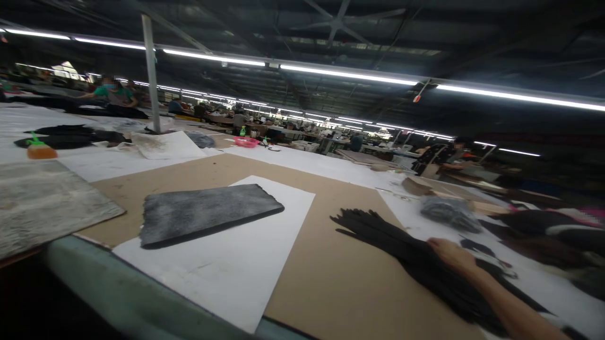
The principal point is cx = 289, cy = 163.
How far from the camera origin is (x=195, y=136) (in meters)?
1.276

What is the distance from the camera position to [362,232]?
0.535m

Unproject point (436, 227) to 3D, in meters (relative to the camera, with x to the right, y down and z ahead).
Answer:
(0.697, 0.404, 0.696)

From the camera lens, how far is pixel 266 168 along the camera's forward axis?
3.477ft

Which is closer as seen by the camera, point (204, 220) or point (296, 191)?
point (204, 220)

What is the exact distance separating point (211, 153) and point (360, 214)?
3.666 ft

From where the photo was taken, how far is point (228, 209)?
537 mm

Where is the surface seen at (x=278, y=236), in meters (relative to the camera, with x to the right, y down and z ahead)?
(-0.038, 0.286, 0.437)

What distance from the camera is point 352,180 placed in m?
1.154

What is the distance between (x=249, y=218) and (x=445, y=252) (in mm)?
565

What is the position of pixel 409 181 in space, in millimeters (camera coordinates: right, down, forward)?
(1015, 201, 1250)

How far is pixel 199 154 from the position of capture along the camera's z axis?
105.9 centimetres

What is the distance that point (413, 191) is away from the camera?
1207 millimetres

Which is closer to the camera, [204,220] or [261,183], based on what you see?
[204,220]

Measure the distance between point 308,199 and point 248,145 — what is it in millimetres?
1196

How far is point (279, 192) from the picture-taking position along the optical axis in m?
0.718

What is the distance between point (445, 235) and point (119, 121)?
7.768 ft

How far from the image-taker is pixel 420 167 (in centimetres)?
271.7

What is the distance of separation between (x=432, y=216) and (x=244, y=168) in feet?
3.664

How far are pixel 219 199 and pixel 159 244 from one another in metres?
0.245
